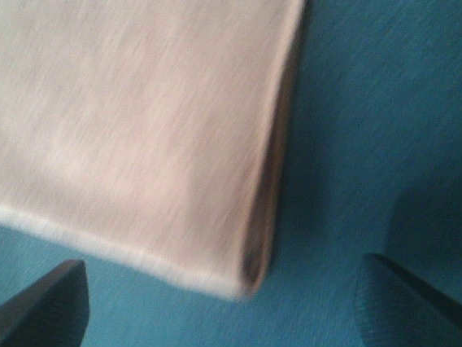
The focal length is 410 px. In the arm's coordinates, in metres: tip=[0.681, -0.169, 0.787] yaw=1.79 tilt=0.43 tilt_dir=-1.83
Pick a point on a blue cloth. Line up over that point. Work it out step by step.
Blue cloth: at (382, 169)
Where the gripper would land: (245, 258)
Error right in the picture ≈ 0.043 m
Error up in the picture ≈ 0.035 m
Picture right, in the arm's axes = (cos(yaw), sin(yaw)) = (cos(1.79), sin(1.79)) = (-0.217, 0.976)
Picture up, in the arm's axes = (-sin(yaw), cos(yaw)) = (-0.976, -0.217)
Move = error right × picture right + error up × picture up = 0.043 × (-0.217, 0.976) + 0.035 × (-0.976, -0.217) = (-0.043, 0.034) m
Goal = tip + move = (0.681, -0.169) + (-0.043, 0.034) = (0.638, -0.135) m
Length of the move = √((-0.043)² + 0.034²) = 0.055 m
Already lined up (within 0.02 m)? 0.055 ≥ 0.02, so no
